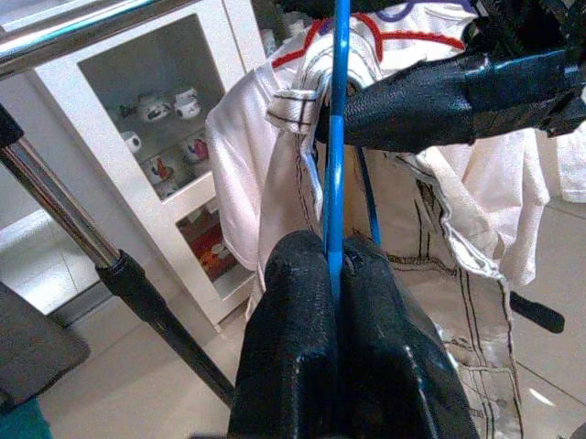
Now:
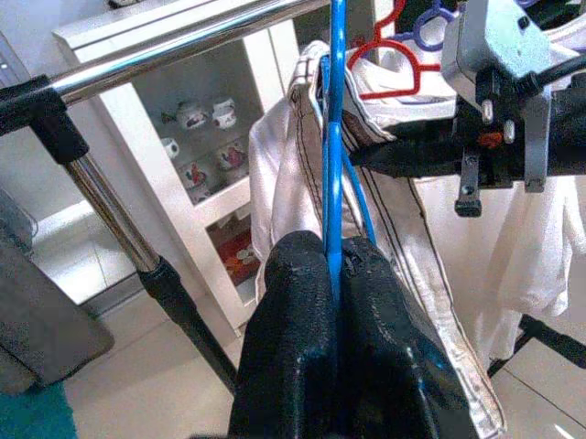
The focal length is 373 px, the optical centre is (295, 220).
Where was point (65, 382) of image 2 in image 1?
[39, 397]
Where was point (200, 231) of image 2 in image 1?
[170, 227]
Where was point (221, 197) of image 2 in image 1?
[189, 190]
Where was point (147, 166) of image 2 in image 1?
[108, 162]
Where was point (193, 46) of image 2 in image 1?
[137, 13]
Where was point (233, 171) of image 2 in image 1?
[202, 163]
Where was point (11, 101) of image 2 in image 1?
out of view
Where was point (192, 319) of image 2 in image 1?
[164, 316]
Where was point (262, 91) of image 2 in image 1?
[224, 77]
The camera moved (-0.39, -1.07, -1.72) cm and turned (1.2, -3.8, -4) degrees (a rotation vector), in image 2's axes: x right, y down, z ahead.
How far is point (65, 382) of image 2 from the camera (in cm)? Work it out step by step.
Match in image 1: (39, 397)
Lens distortion: small
Without the rotation = (39, 397) rotated by (-1.2, 3.8, 4) degrees = (60, 382)
Shift in x = 60 - 65 = -5 px, too small to triangulate
Estimated depth ≈ 107.0 cm
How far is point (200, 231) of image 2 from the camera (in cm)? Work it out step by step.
Match in image 1: (170, 227)
Lens distortion: small
Without the rotation = (170, 227) rotated by (-1.2, 3.8, 4) degrees = (196, 227)
Shift in x = 196 - 200 = -4 px, too small to triangulate
Estimated depth ≈ 86.1 cm
